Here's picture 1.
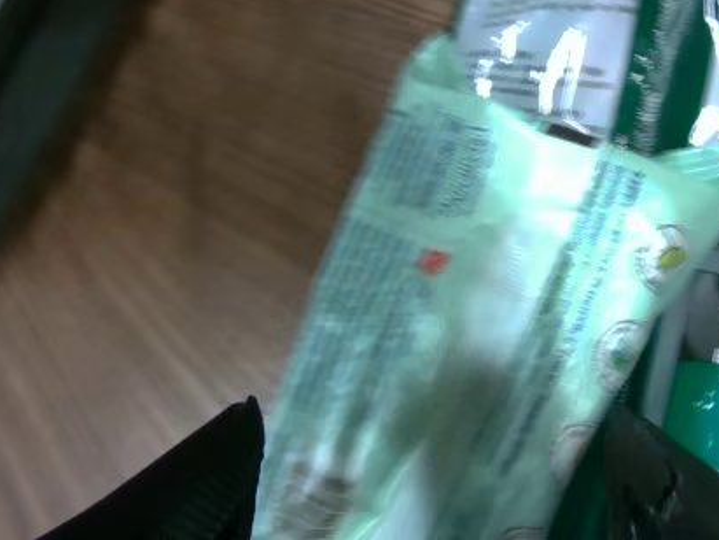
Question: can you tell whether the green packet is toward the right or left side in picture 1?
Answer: right

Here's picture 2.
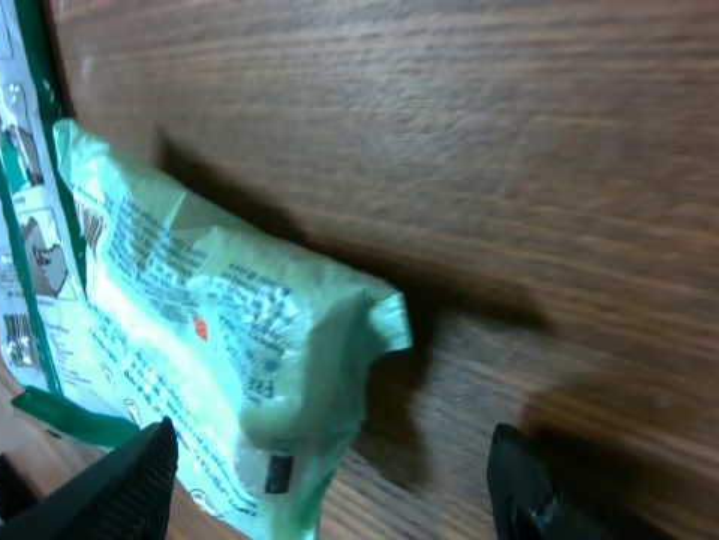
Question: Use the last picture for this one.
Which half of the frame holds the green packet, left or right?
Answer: left

